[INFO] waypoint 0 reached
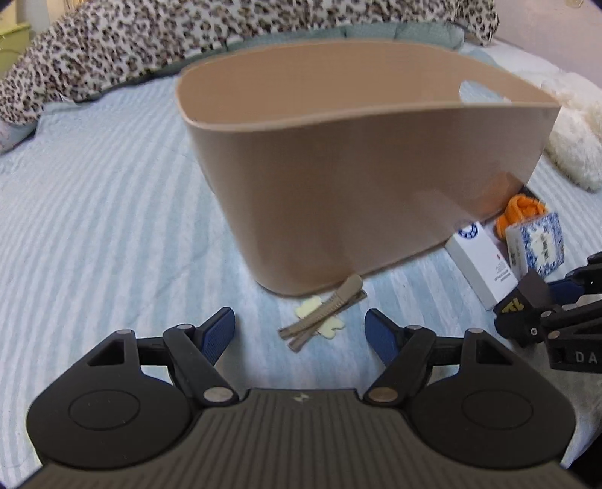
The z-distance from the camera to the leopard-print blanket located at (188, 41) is 482 millimetres.
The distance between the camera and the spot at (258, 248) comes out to 134 millimetres.
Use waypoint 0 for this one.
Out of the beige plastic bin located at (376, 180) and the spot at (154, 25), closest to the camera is the beige plastic bin located at (376, 180).
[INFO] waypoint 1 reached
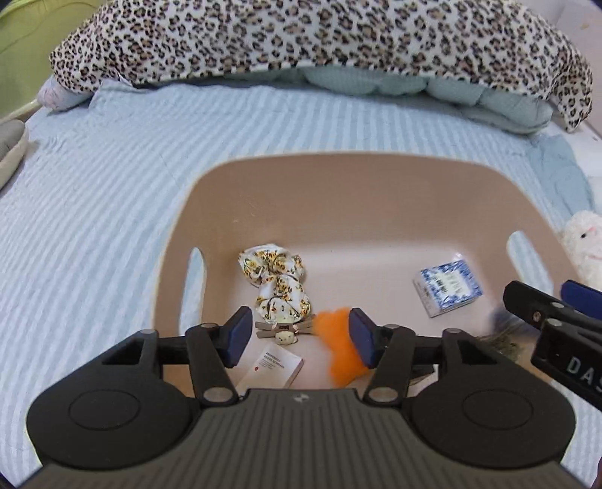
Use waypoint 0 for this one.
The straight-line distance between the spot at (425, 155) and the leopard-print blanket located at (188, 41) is 652 millimetres.
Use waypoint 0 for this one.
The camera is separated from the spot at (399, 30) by 557 millimetres.
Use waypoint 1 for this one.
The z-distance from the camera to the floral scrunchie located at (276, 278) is 249 millimetres.
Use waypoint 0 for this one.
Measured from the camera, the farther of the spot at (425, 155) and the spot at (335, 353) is the spot at (335, 353).
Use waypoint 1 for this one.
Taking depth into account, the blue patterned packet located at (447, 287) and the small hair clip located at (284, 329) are 161 millimetres apart.
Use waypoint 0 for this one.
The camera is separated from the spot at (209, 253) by 196 millimetres.
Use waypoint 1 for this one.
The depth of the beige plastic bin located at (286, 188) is 235 millimetres.
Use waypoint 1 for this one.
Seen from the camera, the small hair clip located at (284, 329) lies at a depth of 233 millimetres.
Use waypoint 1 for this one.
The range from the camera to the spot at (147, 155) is 386 millimetres.
